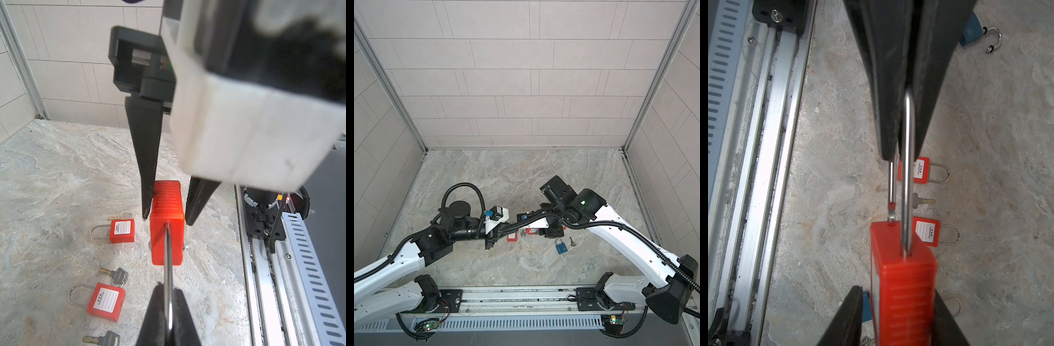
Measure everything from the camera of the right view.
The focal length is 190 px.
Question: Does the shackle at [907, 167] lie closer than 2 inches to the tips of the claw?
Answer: No

